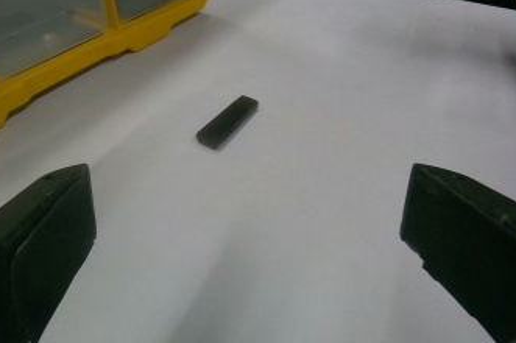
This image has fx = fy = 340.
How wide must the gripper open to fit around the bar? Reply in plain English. Measured across, the bar comes to 2.0 cm.
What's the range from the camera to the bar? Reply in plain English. As far as I can tell, the bar is 25.1 cm from the camera.
